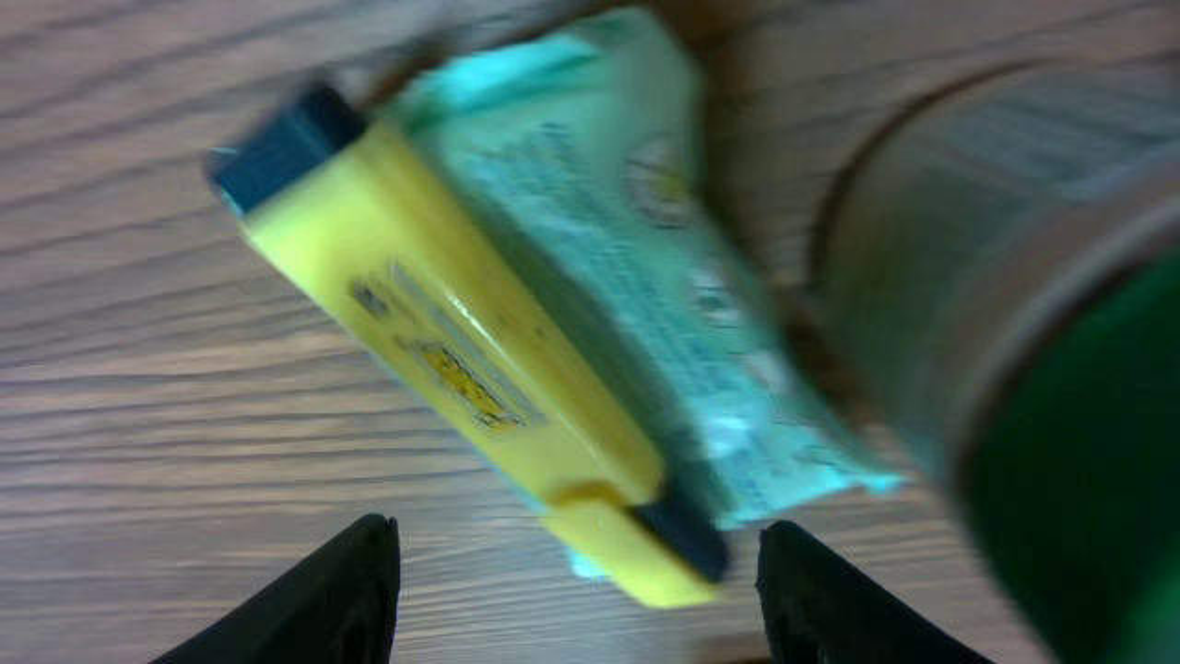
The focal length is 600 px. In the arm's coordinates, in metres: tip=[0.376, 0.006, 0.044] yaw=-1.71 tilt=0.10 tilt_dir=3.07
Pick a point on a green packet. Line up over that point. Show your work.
Green packet: at (550, 120)
Where the gripper would land: (583, 499)
Offset right in the picture ≈ -0.005 m
Offset up in the picture ≈ 0.062 m
Picture right, in the arm's axes = (cos(yaw), sin(yaw)) = (cos(-1.71), sin(-1.71)) = (-0.139, -0.990)
Picture up, in the arm's axes = (-sin(yaw), cos(yaw)) = (0.990, -0.139)
Move = offset right × picture right + offset up × picture up = -0.005 × (-0.139, -0.990) + 0.062 × (0.990, -0.139) = (0.062, -0.004) m
New position = tip + move = (0.376, 0.006) + (0.062, -0.004) = (0.438, 0.002) m
Distance to move = √(0.062² + (-0.004)²) = 0.062 m
Lined up before moving (within 0.02 m)? 0.062 ≥ 0.02, so no
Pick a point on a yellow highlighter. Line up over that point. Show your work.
Yellow highlighter: at (358, 224)
Where the gripper would land: (583, 499)
Offset right in the picture ≈ -0.032 m
Offset up in the picture ≈ 0.049 m
Picture right, in the arm's axes = (cos(yaw), sin(yaw)) = (cos(-1.71), sin(-1.71)) = (-0.139, -0.990)
Picture up, in the arm's axes = (-sin(yaw), cos(yaw)) = (0.990, -0.139)
Move = offset right × picture right + offset up × picture up = -0.032 × (-0.139, -0.990) + 0.049 × (0.990, -0.139) = (0.053, 0.025) m
New position = tip + move = (0.376, 0.006) + (0.053, 0.025) = (0.429, 0.031) m
Distance to move = √(0.053² + 0.025²) = 0.059 m
Lined up before moving (within 0.02 m)? 0.059 ≥ 0.02, so no
